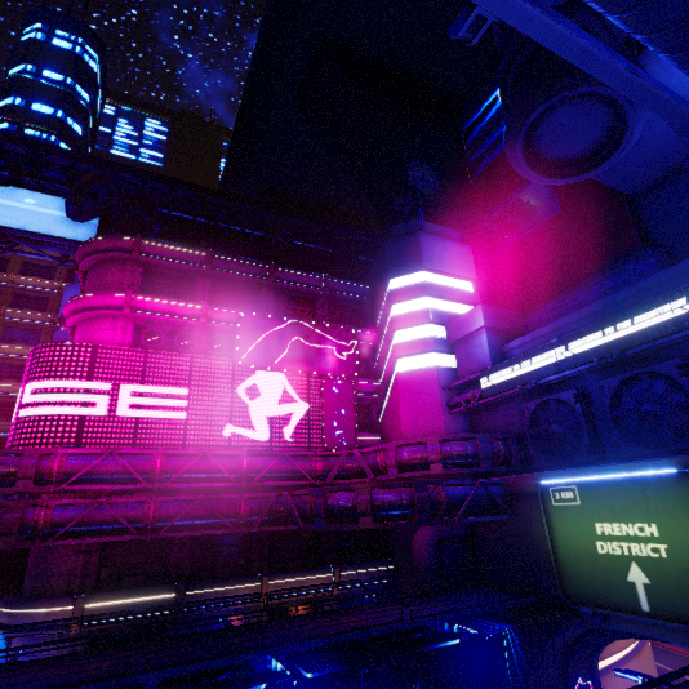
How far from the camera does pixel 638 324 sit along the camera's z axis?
19.1 m

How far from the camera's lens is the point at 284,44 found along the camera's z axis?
49328 mm

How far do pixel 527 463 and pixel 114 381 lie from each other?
2679 centimetres

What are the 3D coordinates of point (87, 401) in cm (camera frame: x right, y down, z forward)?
(-1551, 347, 2505)

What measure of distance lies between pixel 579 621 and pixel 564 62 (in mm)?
25135

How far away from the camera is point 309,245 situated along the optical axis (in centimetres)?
4513

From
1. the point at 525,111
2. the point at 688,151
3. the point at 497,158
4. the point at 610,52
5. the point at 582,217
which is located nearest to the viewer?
the point at 610,52

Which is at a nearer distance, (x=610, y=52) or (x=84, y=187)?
(x=610, y=52)

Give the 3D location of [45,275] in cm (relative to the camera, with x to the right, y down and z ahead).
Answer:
(-3946, -911, 5518)

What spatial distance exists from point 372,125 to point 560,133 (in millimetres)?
33794

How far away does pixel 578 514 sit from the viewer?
755 inches

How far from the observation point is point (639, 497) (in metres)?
16.9

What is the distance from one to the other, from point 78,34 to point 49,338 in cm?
6701

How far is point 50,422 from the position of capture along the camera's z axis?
79.1ft

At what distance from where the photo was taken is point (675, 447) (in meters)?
18.3

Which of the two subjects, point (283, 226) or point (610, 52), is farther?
point (283, 226)

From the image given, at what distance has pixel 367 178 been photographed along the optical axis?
173 ft

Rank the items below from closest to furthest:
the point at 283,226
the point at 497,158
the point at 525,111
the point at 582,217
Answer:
the point at 525,111 → the point at 582,217 → the point at 497,158 → the point at 283,226

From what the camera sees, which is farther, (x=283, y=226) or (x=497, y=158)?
(x=283, y=226)

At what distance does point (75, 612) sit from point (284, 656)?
46.3 feet

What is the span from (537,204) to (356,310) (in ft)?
60.3

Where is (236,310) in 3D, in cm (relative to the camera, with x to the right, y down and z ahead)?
(-837, -265, 3224)

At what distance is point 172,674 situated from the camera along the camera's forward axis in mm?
13576
